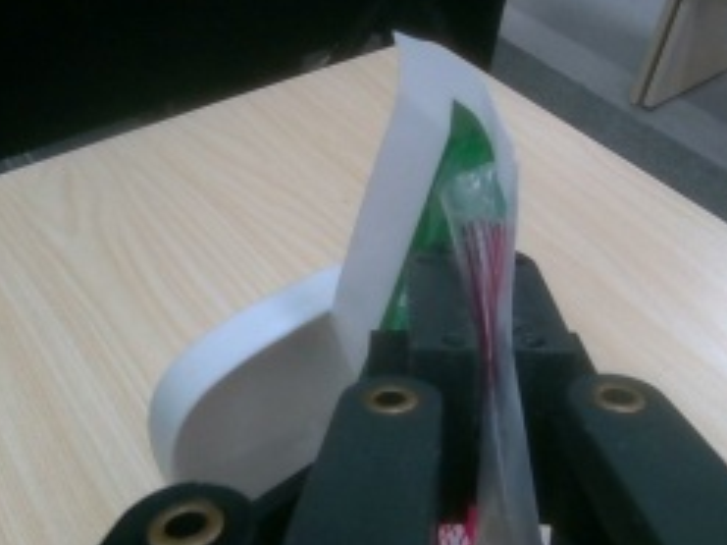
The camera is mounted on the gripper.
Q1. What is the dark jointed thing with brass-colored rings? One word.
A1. Gripper

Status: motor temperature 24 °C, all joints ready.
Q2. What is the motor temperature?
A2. The motor temperature is 24 °C.

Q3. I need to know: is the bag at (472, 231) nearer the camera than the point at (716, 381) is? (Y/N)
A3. Y

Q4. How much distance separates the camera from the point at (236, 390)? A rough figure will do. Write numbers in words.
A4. five inches

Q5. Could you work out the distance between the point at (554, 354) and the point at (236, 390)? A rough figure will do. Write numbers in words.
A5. three inches

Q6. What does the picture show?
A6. A dark gripper holds a clear and green plastic package with thin reddish lines inside, next to a curved white object on a light wooden surface.

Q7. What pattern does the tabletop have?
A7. The tabletop has a light wood grain pattern.

